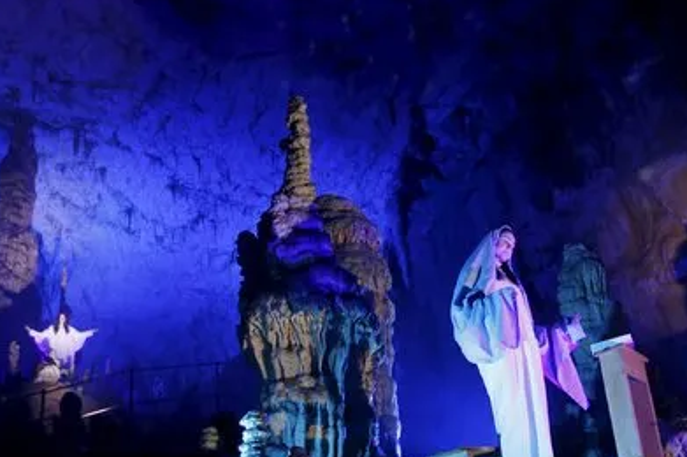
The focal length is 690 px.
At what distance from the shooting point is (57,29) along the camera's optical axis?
1591 centimetres

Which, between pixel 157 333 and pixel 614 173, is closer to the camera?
pixel 614 173

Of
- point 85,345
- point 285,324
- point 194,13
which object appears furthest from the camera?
point 85,345

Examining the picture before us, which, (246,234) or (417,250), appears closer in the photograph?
(246,234)

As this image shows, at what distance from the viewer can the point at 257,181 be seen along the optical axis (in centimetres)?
1967

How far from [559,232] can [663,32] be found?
5.91 m

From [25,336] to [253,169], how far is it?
22.8ft

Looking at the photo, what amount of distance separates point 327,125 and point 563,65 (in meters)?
6.39

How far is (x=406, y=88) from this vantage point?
19.0m

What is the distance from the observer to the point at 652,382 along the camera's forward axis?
11.4 metres

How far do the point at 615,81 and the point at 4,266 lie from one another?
50.2 ft

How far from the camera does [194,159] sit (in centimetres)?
1892

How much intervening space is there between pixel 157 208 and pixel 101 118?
9.81 ft

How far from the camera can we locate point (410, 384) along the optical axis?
2263cm

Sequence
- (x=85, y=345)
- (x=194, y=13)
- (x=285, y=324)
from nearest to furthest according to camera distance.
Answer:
(x=285, y=324) → (x=194, y=13) → (x=85, y=345)

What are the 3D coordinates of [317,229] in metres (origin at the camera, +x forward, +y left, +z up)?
(13.13, 0.47, -0.03)

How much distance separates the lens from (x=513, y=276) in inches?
308

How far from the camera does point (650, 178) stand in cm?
1620

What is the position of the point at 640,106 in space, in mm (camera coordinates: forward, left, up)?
(16361, -7167, 2961)

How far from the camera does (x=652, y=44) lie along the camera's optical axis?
1559cm

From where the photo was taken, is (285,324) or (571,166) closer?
(285,324)

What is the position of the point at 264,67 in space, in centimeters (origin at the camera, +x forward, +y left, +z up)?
(1778, 190, 393)

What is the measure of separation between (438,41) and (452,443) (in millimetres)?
12590
